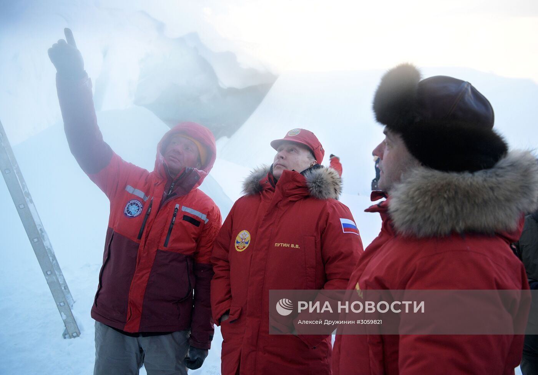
farther from camera: the fur-trimmed hood located at column 313, row 177 than the point at column 495, row 235? Write 1 for yes and 0 for no. -> 1
farther from camera: the red hooded jacket located at column 146, row 229 than the point at column 451, row 305? Write 1 for yes and 0 for no. -> 1
farther from camera: the black glove located at column 67, row 57 than the point at column 510, row 187? Write 1 for yes and 0 for no. -> 1
